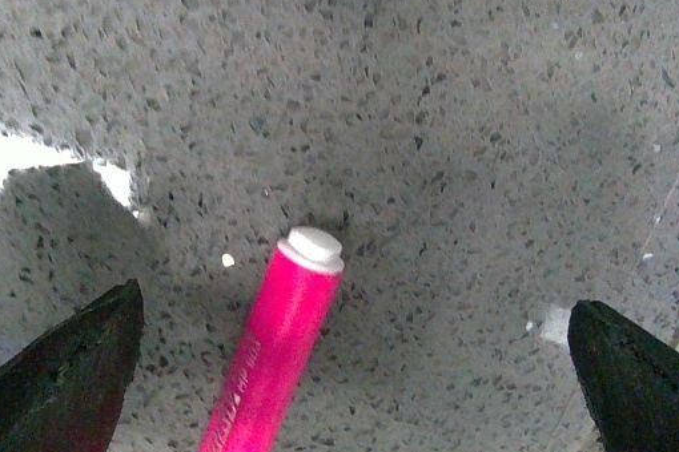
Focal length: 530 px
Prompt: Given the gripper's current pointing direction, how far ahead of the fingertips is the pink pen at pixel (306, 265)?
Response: Around 0.3 in to go.

